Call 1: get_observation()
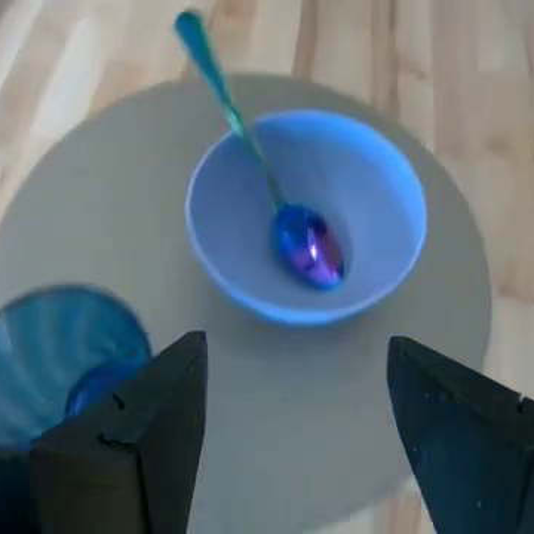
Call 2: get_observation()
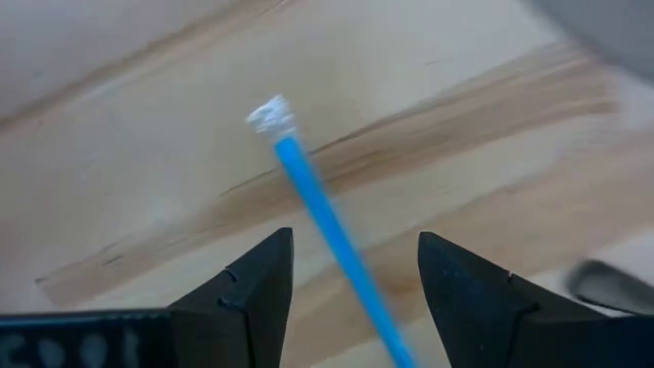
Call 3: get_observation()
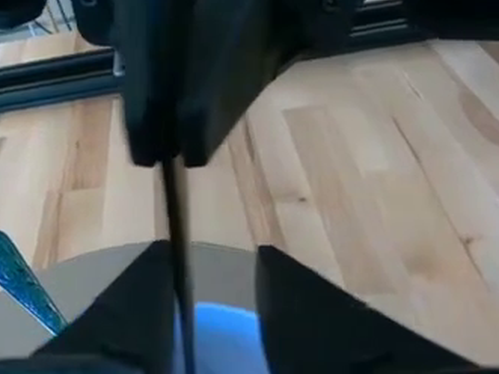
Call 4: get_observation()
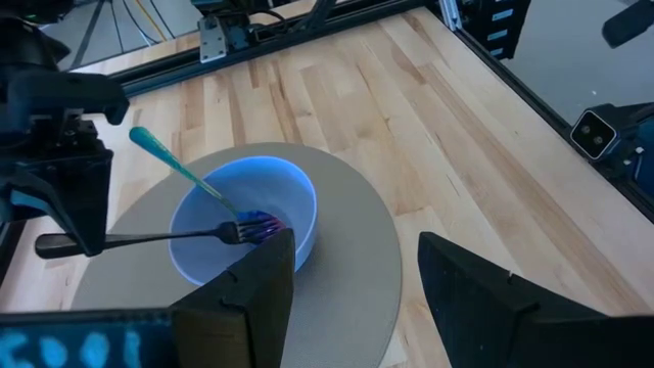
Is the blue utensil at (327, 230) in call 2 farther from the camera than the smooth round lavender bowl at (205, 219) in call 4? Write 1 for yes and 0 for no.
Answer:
0
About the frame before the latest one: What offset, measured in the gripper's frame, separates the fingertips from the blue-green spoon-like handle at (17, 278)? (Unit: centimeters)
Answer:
left 9, down 7, forward 11
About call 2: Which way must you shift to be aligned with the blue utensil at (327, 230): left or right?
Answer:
left
